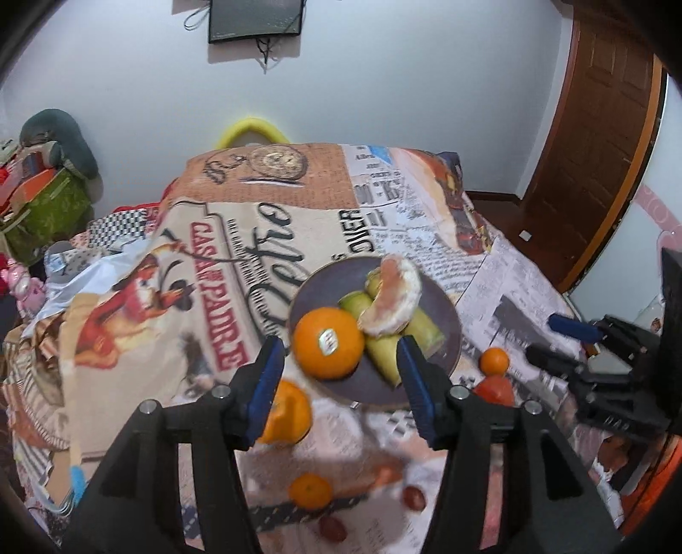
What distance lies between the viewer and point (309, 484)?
0.154 m

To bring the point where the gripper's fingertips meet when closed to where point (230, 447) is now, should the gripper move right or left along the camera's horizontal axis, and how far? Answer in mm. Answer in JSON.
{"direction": "left", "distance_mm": 29}

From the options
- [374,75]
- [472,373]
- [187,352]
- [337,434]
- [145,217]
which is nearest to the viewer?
[337,434]

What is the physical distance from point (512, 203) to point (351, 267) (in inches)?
89.13

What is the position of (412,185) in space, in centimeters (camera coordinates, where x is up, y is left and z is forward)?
(18.4, -14.4, 50.2)

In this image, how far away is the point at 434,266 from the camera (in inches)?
14.75

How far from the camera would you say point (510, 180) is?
1.758 metres

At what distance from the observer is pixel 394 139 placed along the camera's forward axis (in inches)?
51.30

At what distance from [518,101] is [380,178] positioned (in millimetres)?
1675

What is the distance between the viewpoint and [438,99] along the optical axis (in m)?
1.157

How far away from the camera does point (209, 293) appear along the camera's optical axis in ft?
0.961

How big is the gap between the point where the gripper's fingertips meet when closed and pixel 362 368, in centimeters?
14.0

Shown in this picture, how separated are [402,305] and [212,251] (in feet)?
0.913

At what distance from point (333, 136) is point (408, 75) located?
1.750 feet

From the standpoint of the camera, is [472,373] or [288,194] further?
[288,194]

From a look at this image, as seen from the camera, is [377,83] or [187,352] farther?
[377,83]

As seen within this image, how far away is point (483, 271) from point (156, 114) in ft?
4.545

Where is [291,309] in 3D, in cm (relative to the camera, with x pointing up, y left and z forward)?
(-3.8, 5.5, 28.0)

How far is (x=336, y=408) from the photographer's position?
225 mm

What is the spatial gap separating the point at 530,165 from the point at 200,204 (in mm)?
2339

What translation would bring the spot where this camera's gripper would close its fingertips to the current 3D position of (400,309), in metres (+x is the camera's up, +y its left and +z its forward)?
(0.003, -0.055, 0.108)

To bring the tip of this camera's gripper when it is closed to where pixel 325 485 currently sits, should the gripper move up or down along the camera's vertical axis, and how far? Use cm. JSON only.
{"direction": "down", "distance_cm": 13.1}

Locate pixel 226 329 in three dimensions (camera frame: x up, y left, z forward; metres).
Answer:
(-0.060, 0.128, 0.266)

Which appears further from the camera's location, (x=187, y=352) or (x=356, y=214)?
(x=356, y=214)

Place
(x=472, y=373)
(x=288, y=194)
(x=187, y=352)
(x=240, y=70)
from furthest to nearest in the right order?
(x=240, y=70) > (x=288, y=194) > (x=472, y=373) > (x=187, y=352)

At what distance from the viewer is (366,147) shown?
0.574m

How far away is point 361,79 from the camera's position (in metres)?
1.010
